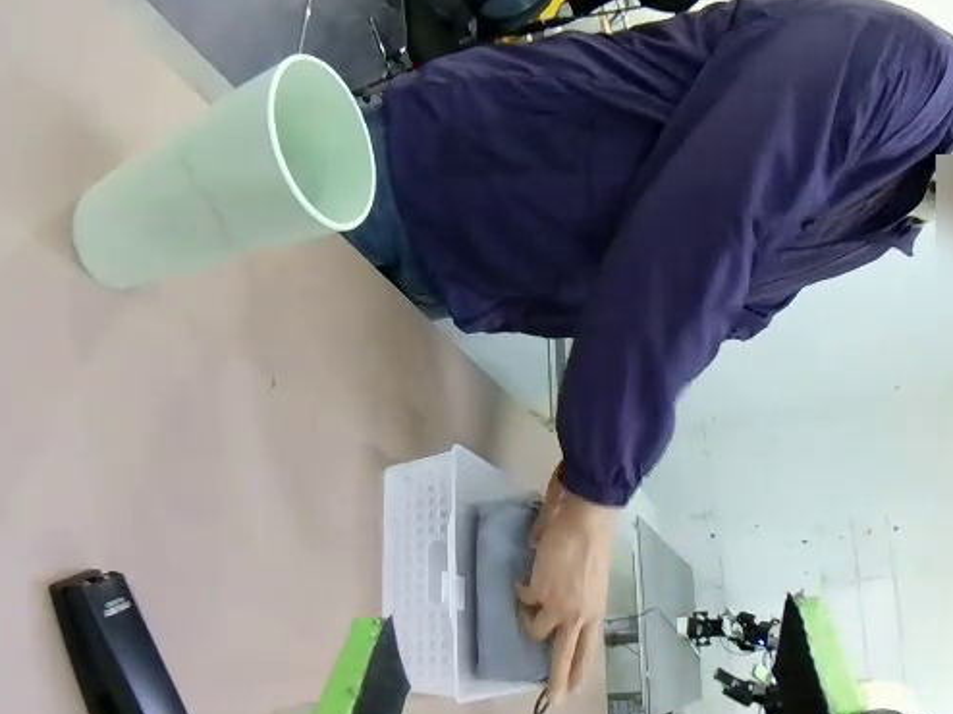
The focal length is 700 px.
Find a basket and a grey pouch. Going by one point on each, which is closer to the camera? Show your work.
Basket: pixel (431, 496), depth ≈ 57.3 cm
Grey pouch: pixel (508, 657), depth ≈ 67.2 cm
Comparison: 57.3 < 67.2
Answer: basket
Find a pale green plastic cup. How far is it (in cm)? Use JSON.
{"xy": [272, 168], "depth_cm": 26.8}
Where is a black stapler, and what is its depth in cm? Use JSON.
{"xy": [136, 709], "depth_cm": 27.0}
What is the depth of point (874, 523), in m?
3.247
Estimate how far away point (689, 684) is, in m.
2.383
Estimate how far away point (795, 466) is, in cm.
352.3
